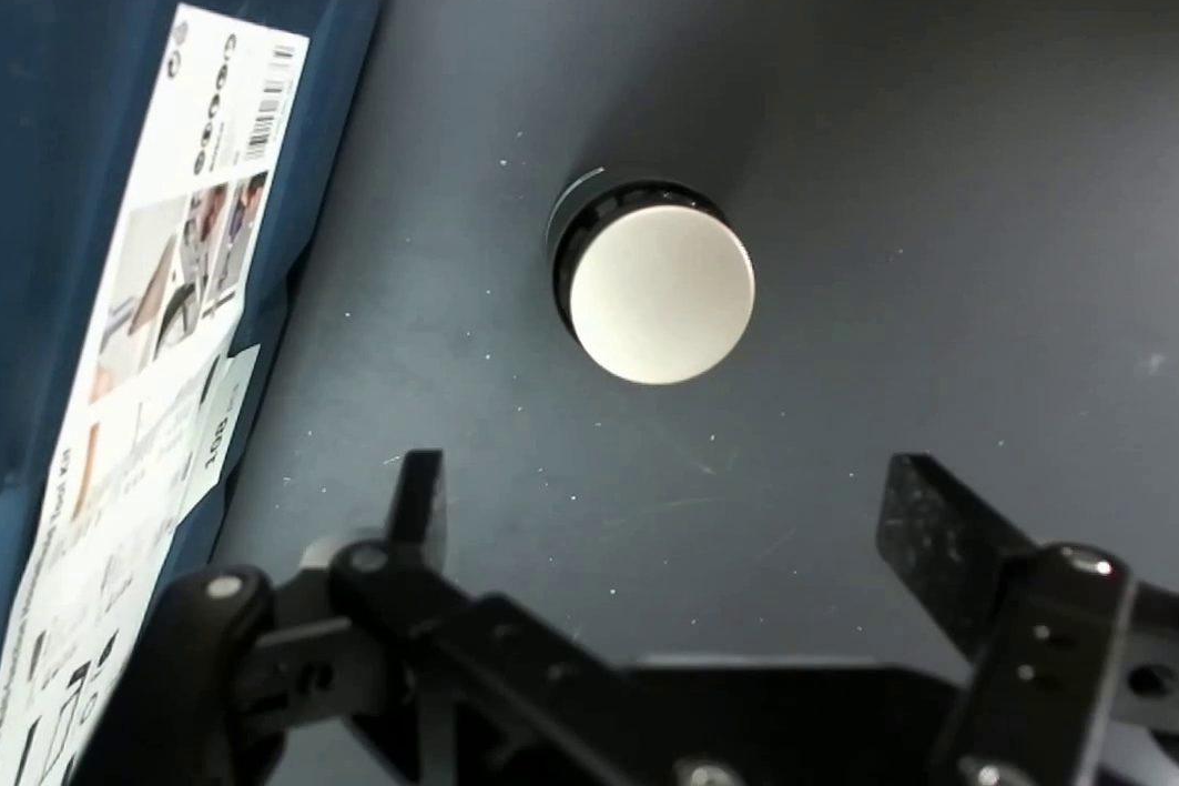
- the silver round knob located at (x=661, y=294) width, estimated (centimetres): 5.4
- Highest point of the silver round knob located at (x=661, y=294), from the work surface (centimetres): 12.0
